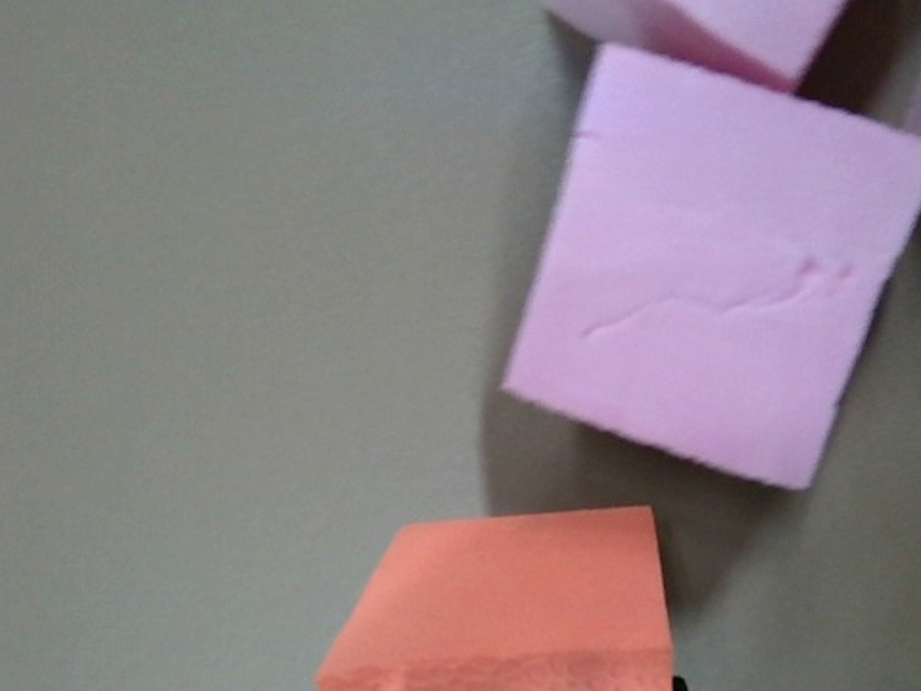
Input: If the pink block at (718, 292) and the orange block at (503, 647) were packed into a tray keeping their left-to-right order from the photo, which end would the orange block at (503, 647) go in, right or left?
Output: left
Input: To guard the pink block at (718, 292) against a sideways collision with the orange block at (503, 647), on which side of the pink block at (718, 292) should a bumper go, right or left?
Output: left
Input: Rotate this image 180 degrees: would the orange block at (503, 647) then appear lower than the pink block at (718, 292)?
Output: no
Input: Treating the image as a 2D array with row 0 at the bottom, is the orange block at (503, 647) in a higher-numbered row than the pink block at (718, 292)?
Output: no
